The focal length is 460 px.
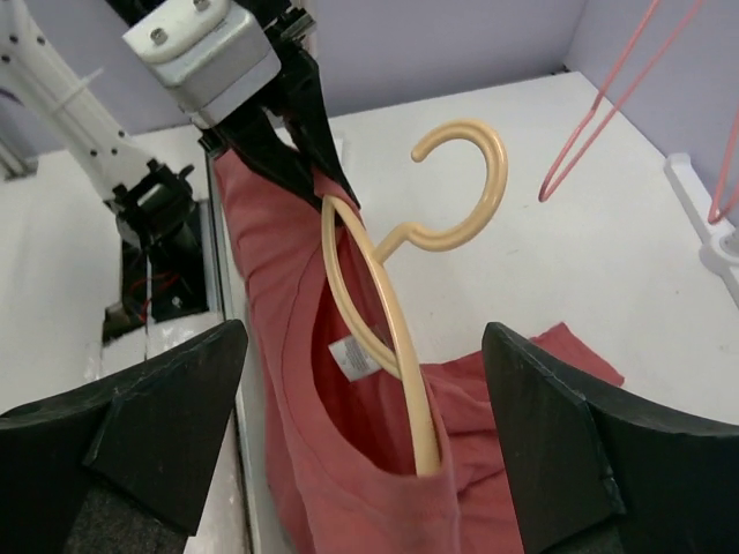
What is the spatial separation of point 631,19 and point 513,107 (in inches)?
8.70

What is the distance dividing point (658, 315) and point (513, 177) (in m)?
0.29

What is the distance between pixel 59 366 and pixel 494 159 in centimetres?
57.0

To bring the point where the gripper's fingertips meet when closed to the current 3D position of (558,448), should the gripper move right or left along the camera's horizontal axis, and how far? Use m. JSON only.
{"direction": "right", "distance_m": 0.040}

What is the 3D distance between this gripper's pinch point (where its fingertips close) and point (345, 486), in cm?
12.3

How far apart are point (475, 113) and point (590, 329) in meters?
0.44

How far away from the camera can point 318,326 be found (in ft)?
0.98

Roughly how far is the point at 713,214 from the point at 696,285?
119 millimetres

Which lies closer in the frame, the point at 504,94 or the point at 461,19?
the point at 461,19

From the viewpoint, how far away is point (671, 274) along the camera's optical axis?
592 millimetres

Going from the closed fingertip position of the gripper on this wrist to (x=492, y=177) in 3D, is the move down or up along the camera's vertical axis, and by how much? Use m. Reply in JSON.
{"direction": "up", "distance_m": 0.062}

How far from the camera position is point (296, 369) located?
28.5cm

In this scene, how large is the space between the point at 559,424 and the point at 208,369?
8.5 cm

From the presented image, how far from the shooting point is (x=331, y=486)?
9.34 inches

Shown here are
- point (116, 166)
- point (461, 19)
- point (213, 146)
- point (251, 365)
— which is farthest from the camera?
point (461, 19)

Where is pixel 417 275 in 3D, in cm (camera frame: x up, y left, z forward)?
(-0.2, -5.0, 60.1)

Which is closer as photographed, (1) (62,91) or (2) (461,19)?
(1) (62,91)

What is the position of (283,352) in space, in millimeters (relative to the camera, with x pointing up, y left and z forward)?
(-52, 63, 296)

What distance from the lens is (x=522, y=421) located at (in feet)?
0.35

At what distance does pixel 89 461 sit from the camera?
0.232 ft

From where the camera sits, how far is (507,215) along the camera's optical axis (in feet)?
2.16

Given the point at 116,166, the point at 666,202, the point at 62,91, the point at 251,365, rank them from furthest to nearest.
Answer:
the point at 666,202 → the point at 251,365 → the point at 116,166 → the point at 62,91

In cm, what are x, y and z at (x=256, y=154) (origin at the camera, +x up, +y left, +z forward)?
(6.6, 6.8, 24.9)

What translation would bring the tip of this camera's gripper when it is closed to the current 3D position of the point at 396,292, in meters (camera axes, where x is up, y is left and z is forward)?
(-0.005, -0.028, 0.438)

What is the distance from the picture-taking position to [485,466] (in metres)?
0.44

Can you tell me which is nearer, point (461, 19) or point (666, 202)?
point (666, 202)

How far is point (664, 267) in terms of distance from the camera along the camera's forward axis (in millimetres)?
599
